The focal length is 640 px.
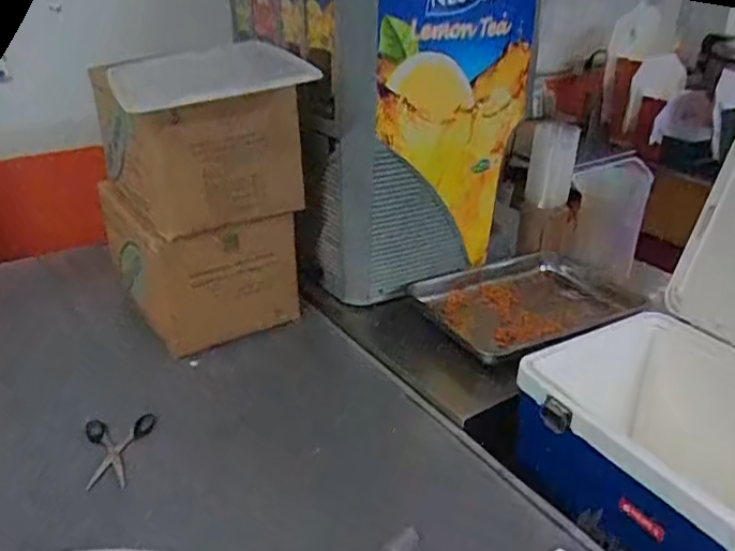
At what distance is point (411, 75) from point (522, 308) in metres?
0.47

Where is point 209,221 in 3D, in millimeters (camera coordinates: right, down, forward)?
(-259, -89, 1054)

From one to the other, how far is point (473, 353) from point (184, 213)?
20.60 inches

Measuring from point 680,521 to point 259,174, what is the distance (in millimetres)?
749

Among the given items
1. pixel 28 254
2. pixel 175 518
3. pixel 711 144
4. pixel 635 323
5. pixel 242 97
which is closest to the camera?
pixel 175 518

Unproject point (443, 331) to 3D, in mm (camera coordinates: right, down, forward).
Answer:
(129, 96, 1099)

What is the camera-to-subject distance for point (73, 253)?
1.45 meters

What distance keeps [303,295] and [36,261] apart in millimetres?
649

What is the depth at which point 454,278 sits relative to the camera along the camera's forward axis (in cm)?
131.4

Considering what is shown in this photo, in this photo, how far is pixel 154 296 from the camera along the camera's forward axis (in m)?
1.06

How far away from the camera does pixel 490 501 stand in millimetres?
828

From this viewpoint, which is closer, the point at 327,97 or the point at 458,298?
the point at 327,97

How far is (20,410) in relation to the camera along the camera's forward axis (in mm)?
973

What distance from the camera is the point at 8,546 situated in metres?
0.80

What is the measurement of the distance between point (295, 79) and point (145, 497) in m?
0.63

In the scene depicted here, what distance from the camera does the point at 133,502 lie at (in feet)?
2.81

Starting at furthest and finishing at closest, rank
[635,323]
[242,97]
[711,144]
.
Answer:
[711,144] > [635,323] > [242,97]

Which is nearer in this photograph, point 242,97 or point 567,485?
point 567,485

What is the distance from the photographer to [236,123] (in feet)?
3.16

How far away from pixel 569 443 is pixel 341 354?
1.301 ft

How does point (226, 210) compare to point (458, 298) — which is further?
point (458, 298)

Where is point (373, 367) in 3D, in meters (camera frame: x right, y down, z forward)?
(0.010, 0.153, 1.076)

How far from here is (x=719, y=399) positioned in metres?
0.96
